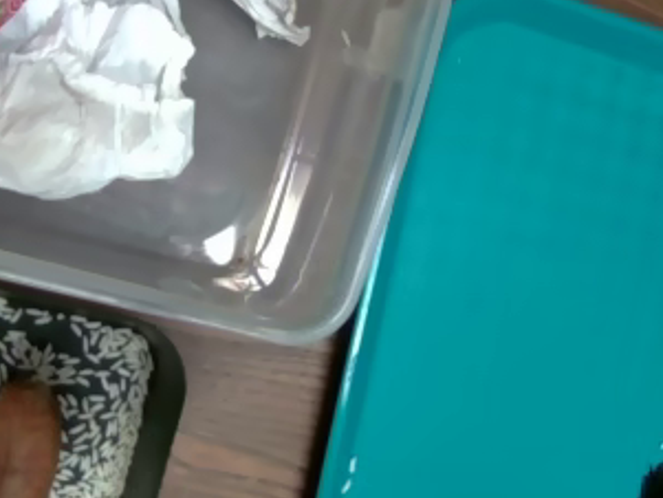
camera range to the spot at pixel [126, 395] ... 28.9 cm.
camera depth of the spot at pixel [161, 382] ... 29.3 cm.
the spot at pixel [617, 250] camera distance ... 35.4 cm.
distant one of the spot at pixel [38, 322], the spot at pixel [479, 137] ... The spot at pixel [479, 137].
